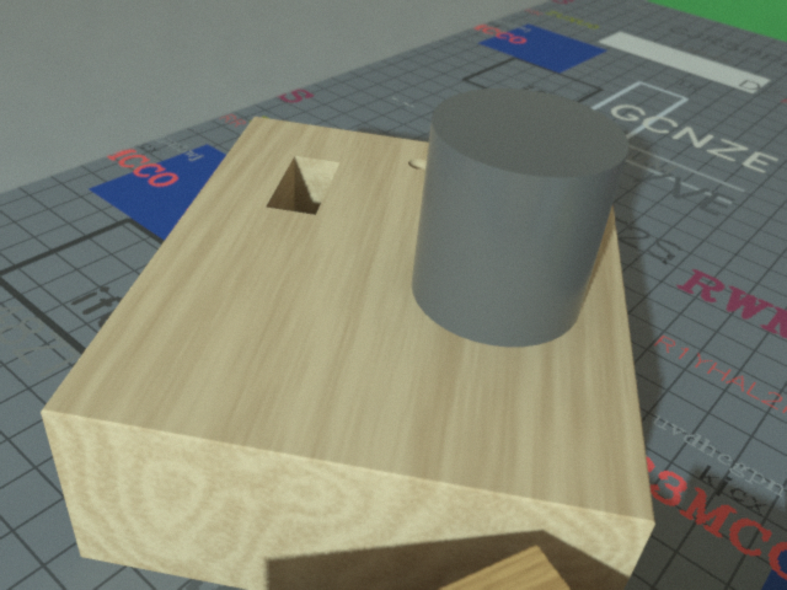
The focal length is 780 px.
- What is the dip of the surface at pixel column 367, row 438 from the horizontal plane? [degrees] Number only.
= 0
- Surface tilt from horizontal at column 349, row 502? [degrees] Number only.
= 90
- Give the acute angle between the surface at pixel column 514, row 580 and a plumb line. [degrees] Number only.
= 90
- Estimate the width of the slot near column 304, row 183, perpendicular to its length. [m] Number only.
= 0.018
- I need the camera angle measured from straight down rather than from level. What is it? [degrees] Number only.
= 52
